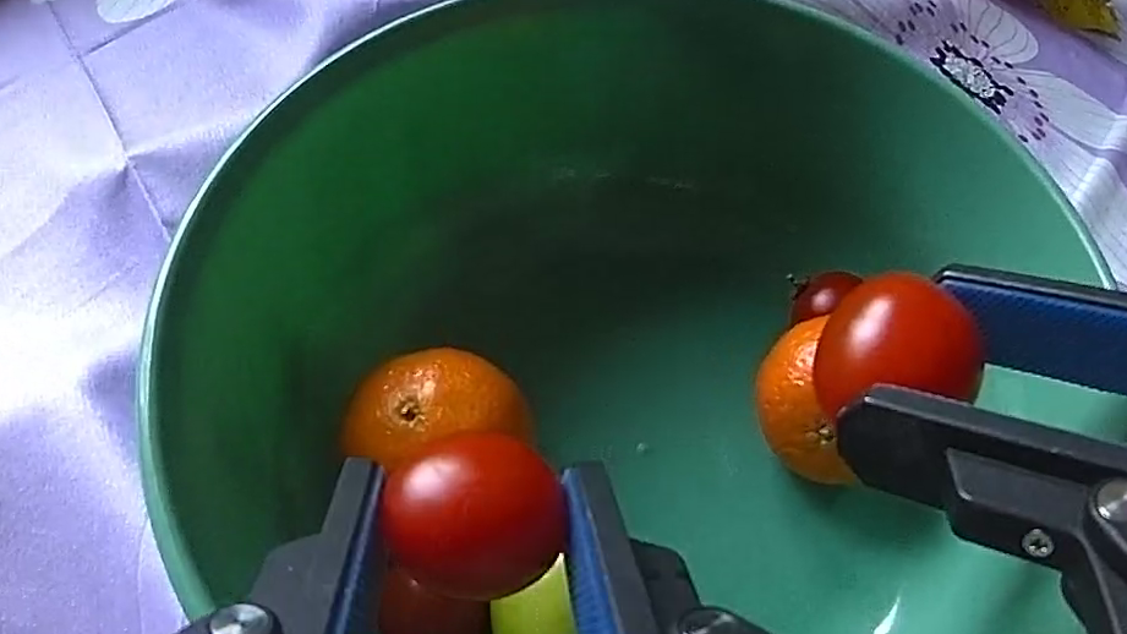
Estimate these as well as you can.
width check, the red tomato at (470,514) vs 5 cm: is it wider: nope
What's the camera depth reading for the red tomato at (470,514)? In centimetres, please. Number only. 10.4
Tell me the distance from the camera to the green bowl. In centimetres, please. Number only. 22.4
